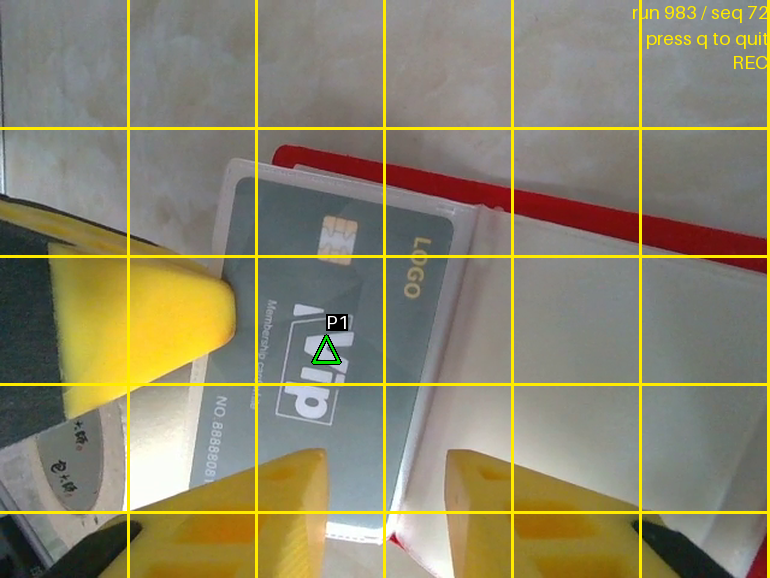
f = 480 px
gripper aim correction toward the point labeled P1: left by 1.5 centimetres / up by 0.9 centimetres
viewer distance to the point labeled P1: 11.8 centimetres
